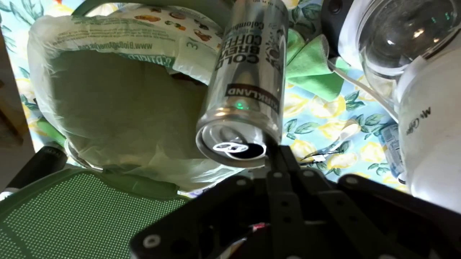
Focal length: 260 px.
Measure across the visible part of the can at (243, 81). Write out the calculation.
Physical size ≈ 5.0 cm
Endpoints: (211, 79), (284, 85)
Size in pixels = √((284 − 211)² + (85 − 79)²) = 73 px
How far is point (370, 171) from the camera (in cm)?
69.4
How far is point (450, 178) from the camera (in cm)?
19.6
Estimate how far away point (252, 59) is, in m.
0.175
